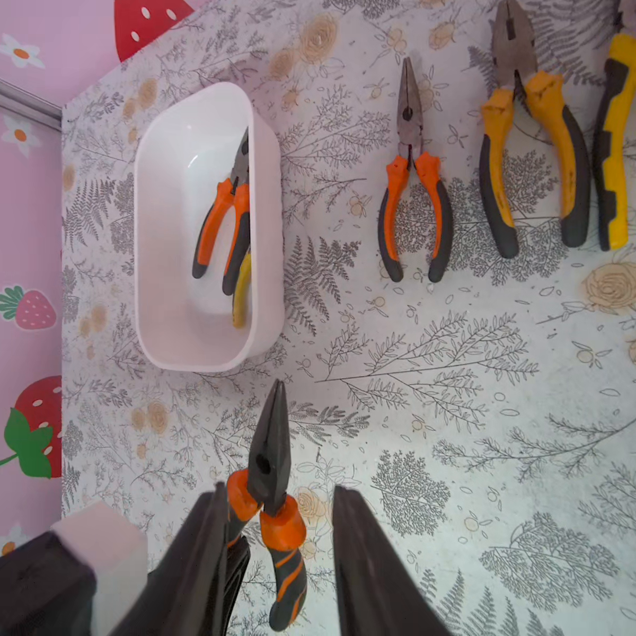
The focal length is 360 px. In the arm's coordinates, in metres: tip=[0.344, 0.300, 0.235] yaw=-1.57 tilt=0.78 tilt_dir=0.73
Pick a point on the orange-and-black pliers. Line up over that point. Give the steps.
Orange-and-black pliers: at (235, 188)
Where the gripper would land: (433, 404)
Offset right in the image ≈ -0.186 m
Offset up in the image ≈ 0.197 m
Image right, in the arm's axes = (cos(yaw), sin(yaw)) = (cos(-1.57), sin(-1.57)) = (0.001, -1.000)
Image up, in the arm's axes = (-sin(yaw), cos(yaw)) = (1.000, 0.001)
Move = offset right · image right + offset up · image up = -0.186 · (0.001, -1.000) + 0.197 · (1.000, 0.001) = (0.197, 0.186) m
Target = tip + move = (0.344, 0.300) + (0.197, 0.186) = (0.541, 0.486) m
Length of the move = √(0.197² + 0.186²) = 0.271 m
Lined up to begin with (within 0.02 m)? 0.271 ≥ 0.02, so no
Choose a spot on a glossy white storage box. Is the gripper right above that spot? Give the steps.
Glossy white storage box: at (188, 336)
Where the gripper would land: (433, 404)
Offset right in the image ≈ -0.256 m
Offset up in the image ≈ 0.051 m
Image right, in the arm's axes = (cos(yaw), sin(yaw)) = (cos(-1.57), sin(-1.57)) = (0.001, -1.000)
Image up, in the arm's axes = (-sin(yaw), cos(yaw)) = (1.000, 0.001)
Move = offset right · image right + offset up · image up = -0.256 · (0.001, -1.000) + 0.051 · (1.000, 0.001) = (0.051, 0.256) m
Target = tip + move = (0.344, 0.300) + (0.051, 0.256) = (0.395, 0.556) m
Length of the move = √(0.051² + 0.256²) = 0.261 m
Lined up (within 0.02 m)? 0.261 ≥ 0.02, so no
